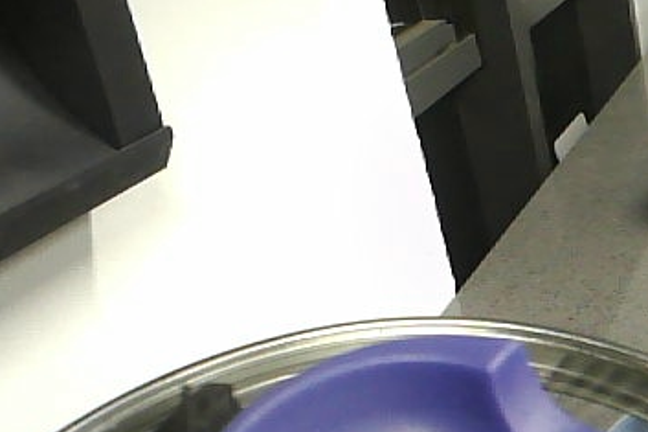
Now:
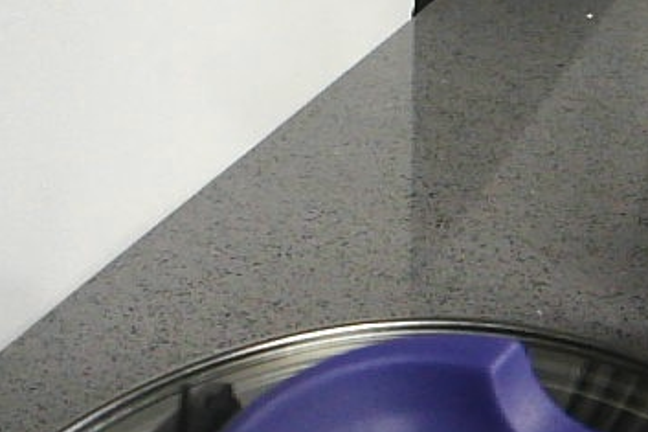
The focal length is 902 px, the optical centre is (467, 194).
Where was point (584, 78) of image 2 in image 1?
[588, 326]
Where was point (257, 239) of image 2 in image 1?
out of view
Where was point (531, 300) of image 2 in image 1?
out of view
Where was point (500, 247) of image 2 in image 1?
out of view
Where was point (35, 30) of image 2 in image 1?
hidden
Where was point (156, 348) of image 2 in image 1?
out of view
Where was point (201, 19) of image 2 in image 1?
hidden
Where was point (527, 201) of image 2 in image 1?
out of view
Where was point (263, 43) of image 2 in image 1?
hidden
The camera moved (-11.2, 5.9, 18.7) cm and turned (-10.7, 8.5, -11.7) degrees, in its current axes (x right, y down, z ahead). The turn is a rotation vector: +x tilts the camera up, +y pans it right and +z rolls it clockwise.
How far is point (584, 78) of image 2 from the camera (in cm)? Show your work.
In image 1: (588, 326)
Lens distortion: small
Corrected for the turn = (588, 326) rotated by (10.7, -8.5, 11.7) degrees = (442, 165)
Parallax in x = 442 - 584 = -142 px
Pixels from centre = 442 - 467 = -25 px
Depth = (focal length * move right - pixels from centre * move ahead) / parallax = (902 * (-11.2) - (-25) * 18.7) / (-142) = (-10102.4 - (-467.5)) / (-142) = -9634.9 / (-142) = 67.9 cm
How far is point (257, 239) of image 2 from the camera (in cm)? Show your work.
In image 1: out of view, so can't triangulate
Estimated depth: about 47.3 cm
